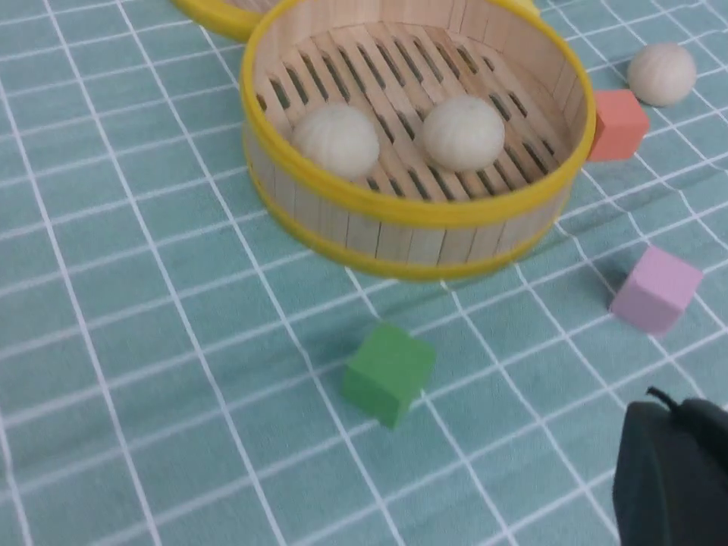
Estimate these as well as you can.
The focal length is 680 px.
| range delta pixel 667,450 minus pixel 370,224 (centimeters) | -28 |
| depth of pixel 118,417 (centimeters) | 34 |
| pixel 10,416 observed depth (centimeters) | 34 |
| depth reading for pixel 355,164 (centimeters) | 39 |
